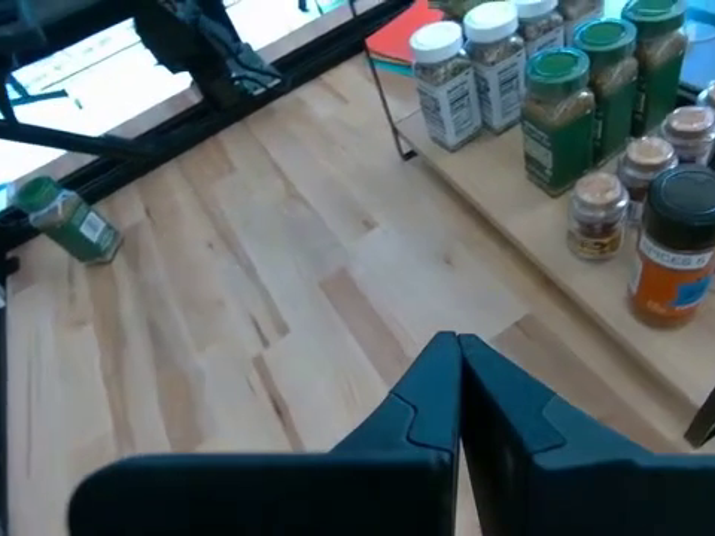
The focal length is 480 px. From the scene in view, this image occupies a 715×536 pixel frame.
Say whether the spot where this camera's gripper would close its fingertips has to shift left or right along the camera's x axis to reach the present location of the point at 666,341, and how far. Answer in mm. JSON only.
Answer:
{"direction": "right", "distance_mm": 176}

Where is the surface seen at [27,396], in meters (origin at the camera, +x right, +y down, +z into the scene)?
(-0.326, 0.129, 0.517)

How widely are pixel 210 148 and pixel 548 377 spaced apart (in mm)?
560

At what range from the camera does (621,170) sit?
32.5 cm

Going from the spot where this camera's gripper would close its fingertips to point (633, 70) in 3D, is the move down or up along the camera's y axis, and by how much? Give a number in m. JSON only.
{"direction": "up", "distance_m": 0.167}

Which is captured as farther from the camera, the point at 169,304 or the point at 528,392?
the point at 169,304

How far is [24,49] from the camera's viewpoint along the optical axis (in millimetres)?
413

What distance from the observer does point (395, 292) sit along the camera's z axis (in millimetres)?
443

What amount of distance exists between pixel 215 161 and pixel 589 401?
55.6 centimetres

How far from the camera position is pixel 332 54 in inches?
29.09

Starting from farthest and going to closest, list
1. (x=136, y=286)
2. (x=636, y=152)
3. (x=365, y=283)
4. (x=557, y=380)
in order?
1. (x=136, y=286)
2. (x=365, y=283)
3. (x=557, y=380)
4. (x=636, y=152)

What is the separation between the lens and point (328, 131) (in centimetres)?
63.9

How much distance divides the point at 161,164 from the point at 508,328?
1.832ft

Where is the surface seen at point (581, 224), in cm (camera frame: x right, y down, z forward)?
(15.7, -3.1, 32.2)

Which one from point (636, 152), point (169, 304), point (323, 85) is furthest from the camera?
point (323, 85)

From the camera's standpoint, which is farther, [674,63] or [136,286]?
[136,286]

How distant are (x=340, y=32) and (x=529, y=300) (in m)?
0.581

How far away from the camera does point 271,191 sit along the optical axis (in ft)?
1.958

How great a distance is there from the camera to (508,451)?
2.48 inches

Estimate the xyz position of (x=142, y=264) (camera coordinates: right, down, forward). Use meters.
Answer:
(-0.247, -0.004, 0.591)

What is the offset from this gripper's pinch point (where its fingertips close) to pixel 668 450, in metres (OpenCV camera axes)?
(0.179, 0.100, 0.183)

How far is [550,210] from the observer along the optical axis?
1.261 feet

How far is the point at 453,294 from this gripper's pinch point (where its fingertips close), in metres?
0.319

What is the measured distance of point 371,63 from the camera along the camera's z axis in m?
0.655

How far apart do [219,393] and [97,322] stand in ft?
0.661

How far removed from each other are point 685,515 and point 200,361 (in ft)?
1.554

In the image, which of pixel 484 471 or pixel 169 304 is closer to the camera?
pixel 484 471
